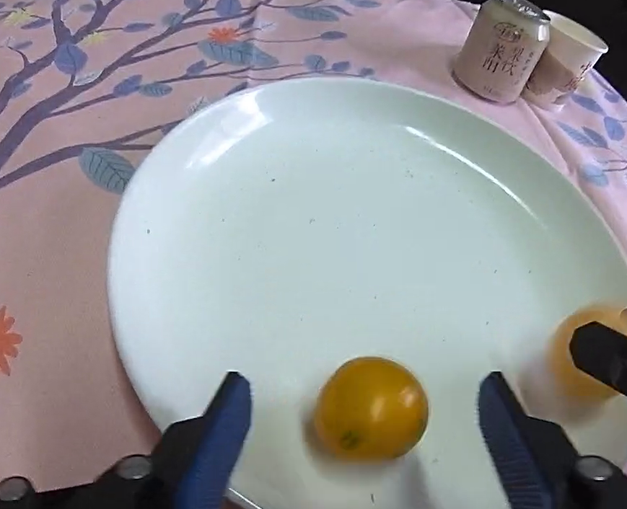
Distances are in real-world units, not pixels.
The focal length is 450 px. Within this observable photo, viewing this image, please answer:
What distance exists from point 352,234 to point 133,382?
130 millimetres

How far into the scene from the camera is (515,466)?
0.079 metres

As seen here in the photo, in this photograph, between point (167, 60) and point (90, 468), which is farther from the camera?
point (167, 60)

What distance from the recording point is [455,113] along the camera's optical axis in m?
0.265

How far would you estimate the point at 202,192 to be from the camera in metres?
0.204

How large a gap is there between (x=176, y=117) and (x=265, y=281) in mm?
132

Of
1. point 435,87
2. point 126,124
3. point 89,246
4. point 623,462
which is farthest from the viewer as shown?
point 435,87

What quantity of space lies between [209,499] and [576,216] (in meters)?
0.249

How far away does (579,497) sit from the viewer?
61mm

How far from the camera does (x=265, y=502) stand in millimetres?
112

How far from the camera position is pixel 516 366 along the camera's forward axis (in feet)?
0.612

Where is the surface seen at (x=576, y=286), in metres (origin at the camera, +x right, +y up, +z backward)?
(0.149, -0.017, -0.220)

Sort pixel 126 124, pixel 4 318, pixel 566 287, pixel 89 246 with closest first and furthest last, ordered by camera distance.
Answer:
pixel 4 318
pixel 89 246
pixel 566 287
pixel 126 124

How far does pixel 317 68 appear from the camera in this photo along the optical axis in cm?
32.0

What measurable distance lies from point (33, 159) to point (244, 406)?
20.6 centimetres

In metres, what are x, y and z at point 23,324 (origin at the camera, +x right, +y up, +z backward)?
(-0.128, -0.029, -0.163)

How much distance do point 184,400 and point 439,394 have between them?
4.06 inches

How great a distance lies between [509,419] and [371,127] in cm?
21.1

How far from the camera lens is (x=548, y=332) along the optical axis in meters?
0.203

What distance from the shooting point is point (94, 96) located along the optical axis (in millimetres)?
258

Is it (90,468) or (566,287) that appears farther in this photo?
(566,287)

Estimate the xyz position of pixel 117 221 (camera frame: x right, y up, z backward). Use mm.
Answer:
(-77, 13, -161)

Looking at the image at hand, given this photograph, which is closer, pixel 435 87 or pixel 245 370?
pixel 245 370
